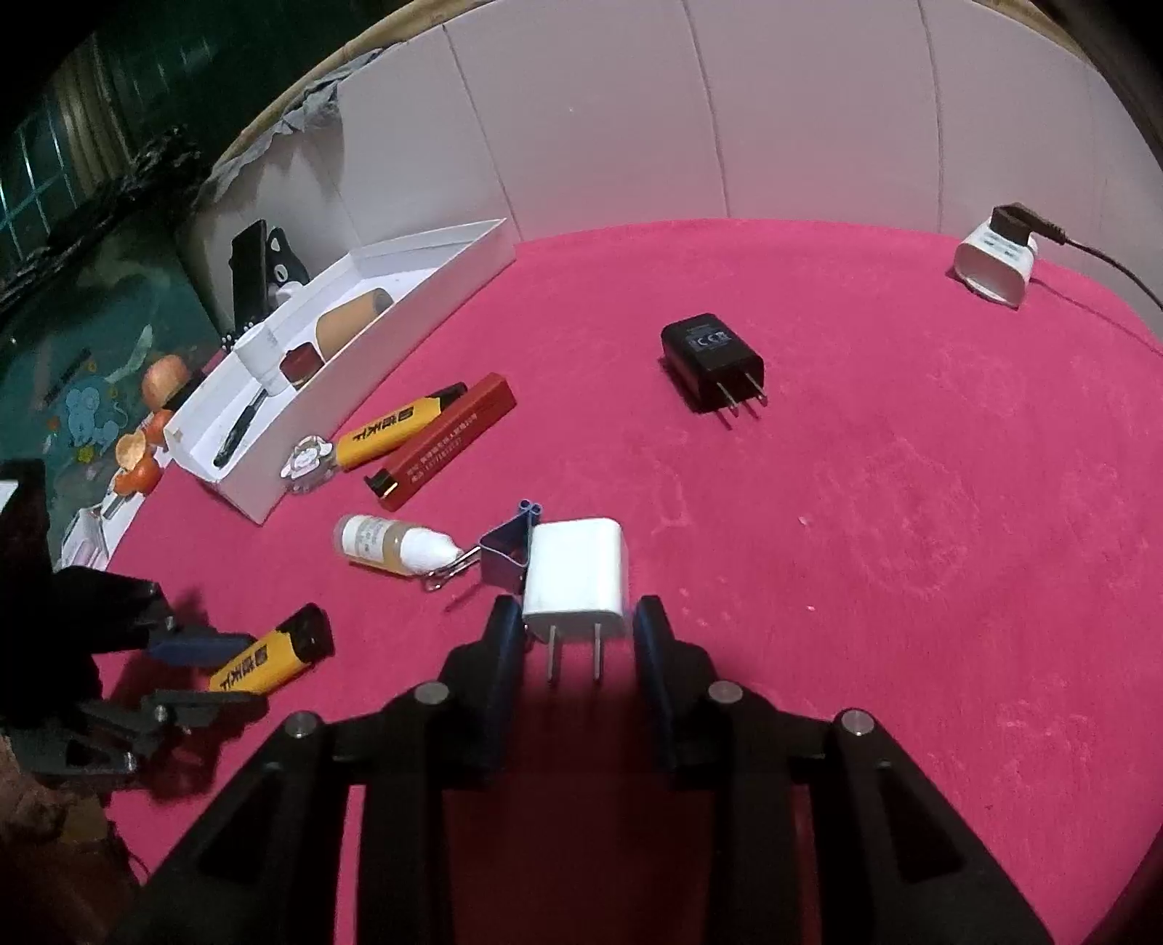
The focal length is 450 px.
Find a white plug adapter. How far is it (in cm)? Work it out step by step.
Pixel: (575, 582)
Opposite edges: (523, 600), (627, 600)
Size in pixels = 627 - 523 = 104 px
Physical size ~ 2.7 cm
Distance = focal length * physical size / size in pixels = 450 * 2.7 / 104 = 11.7 cm
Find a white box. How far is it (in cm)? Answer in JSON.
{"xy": [401, 260], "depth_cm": 40.9}
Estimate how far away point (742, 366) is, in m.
0.161
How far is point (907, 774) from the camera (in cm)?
4.9
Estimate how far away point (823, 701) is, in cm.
9.8
